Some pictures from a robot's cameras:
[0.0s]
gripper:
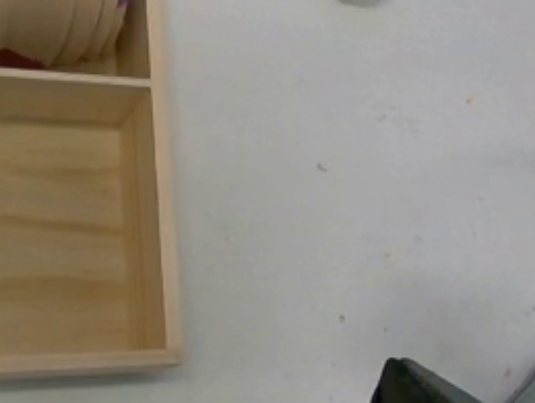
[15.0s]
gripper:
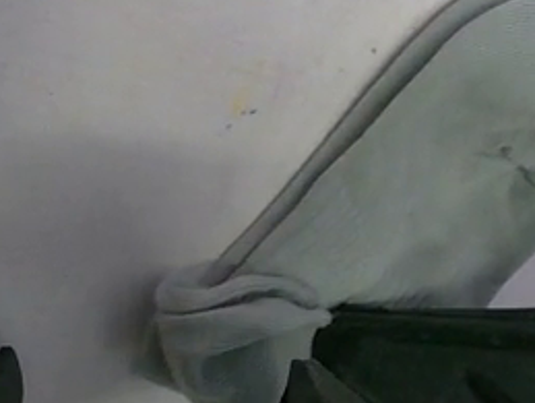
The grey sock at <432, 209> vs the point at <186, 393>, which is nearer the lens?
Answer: The point at <186, 393>
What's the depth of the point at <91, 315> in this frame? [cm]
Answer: 15.5 cm
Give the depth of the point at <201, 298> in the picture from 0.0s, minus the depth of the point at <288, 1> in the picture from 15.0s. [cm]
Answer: 21.2 cm
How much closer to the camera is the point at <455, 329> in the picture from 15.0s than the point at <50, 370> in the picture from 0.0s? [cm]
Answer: 10.8 cm
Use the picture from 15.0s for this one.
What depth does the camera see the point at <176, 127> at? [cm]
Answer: 15.1 cm
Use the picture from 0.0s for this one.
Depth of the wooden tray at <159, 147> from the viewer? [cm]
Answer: 32.8 cm
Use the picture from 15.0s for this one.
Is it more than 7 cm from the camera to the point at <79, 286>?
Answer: Yes
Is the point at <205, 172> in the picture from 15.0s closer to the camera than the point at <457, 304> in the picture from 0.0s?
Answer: Yes
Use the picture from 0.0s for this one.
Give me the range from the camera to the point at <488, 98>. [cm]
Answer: 47.7 cm
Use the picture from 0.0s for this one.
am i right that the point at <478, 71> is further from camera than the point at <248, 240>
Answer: Yes
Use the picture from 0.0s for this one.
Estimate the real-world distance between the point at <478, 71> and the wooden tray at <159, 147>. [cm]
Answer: 22.6 cm
